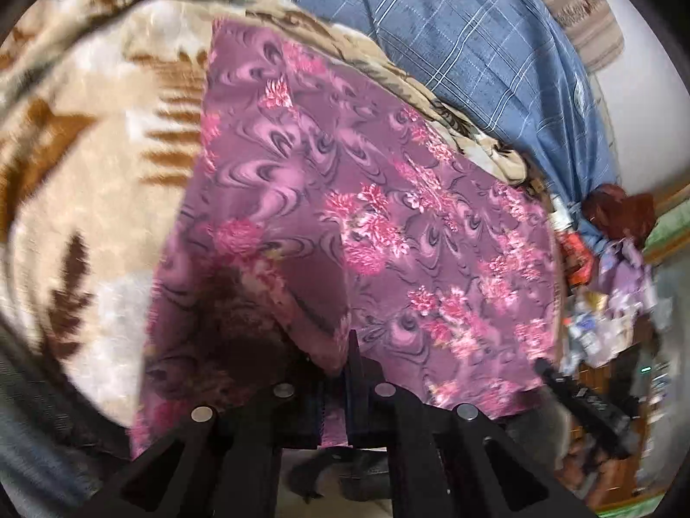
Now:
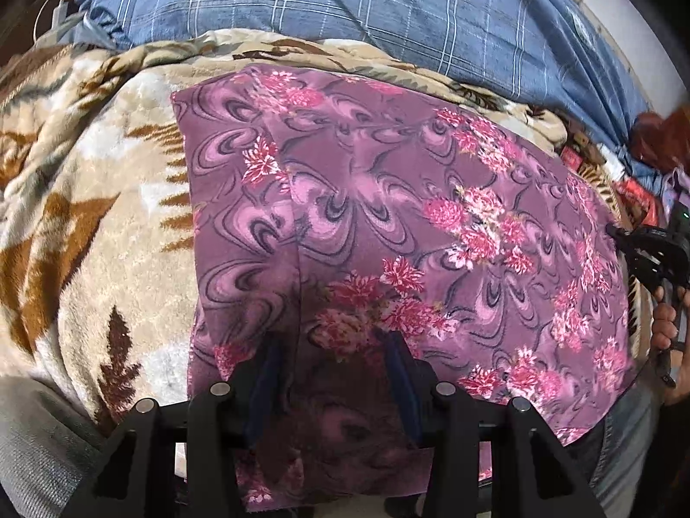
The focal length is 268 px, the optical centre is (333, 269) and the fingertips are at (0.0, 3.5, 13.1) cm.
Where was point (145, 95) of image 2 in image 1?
[156, 24]
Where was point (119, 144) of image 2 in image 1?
[116, 66]
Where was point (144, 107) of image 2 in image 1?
[151, 36]
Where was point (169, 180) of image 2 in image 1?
[158, 115]
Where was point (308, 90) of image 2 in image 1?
[314, 62]
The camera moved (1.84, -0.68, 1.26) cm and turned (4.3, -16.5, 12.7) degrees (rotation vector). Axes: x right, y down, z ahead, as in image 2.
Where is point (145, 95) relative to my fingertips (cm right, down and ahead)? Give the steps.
Match in image 1: (156, 24)
Lens distortion: too large to triangulate
Depth by eye ≈ 15.8 cm
Right of the camera ≈ -17.1 cm
Down from the camera ≈ -15.7 cm
Offset = (right, down, depth) - fingertips = (-17.1, -15.7, 15.8) - (0.0, 3.5, 13.1) = (-17.1, -19.2, 2.7) cm
Would closing now pinch that exact spot? no
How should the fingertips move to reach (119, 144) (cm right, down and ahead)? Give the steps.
Match in image 1: (116, 66)
Lens distortion: too large to triangulate
Depth by eye ≈ 14.8 cm
Right of the camera ≈ -17.5 cm
Down from the camera ≈ -10.2 cm
Offset = (right, down, depth) - fingertips = (-17.5, -10.2, 14.8) - (0.0, 3.5, 13.1) = (-17.5, -13.7, 1.7) cm
Would closing now pinch that exact spot? no
